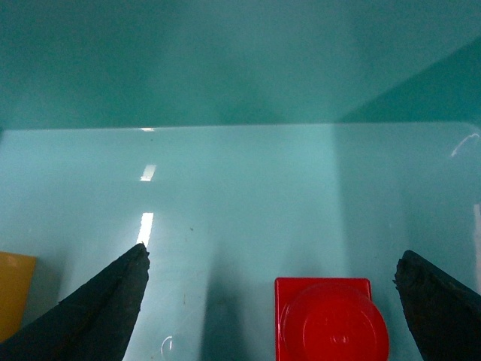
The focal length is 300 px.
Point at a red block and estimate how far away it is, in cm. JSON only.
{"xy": [331, 320], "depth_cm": 8.1}
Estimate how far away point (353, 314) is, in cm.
8.5
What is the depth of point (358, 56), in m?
0.118
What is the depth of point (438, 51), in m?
0.115
